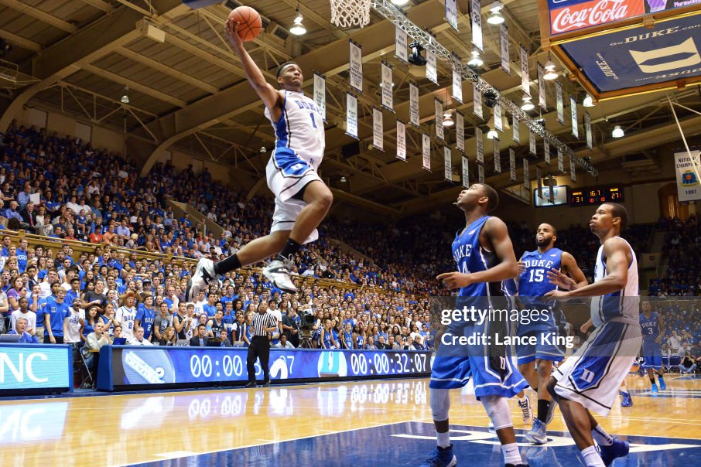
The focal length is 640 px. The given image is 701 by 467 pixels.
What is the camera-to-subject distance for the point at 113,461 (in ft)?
14.7

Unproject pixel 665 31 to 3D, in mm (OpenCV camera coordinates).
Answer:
(3467, -2225, 7072)

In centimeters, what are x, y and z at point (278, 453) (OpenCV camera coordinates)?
(-55, 170, 496)

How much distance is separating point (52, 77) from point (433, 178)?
19.9 meters

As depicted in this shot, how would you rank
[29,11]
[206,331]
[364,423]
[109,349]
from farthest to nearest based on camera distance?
[29,11] > [206,331] > [109,349] > [364,423]

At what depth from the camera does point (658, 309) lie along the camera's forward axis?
21.0 m

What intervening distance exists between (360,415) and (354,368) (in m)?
8.75

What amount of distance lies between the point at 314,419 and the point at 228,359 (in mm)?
5730

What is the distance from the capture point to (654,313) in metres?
17.1

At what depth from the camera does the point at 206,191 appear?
24.4 metres

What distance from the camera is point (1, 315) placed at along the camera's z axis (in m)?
10.2

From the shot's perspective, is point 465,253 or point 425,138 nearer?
point 465,253

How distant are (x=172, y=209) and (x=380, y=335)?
28.2 feet

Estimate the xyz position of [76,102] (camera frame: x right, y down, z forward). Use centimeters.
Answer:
(-917, -440, 2160)

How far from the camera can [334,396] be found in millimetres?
11088

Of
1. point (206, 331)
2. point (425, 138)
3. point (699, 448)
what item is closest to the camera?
point (699, 448)

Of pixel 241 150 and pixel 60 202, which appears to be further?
pixel 241 150

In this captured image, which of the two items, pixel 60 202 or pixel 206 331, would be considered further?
pixel 60 202

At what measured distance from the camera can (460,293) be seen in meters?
4.26

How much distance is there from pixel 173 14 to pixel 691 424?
13581 mm

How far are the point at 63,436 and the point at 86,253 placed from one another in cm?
939

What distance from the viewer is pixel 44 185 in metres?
16.5

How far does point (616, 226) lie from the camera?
14.8ft
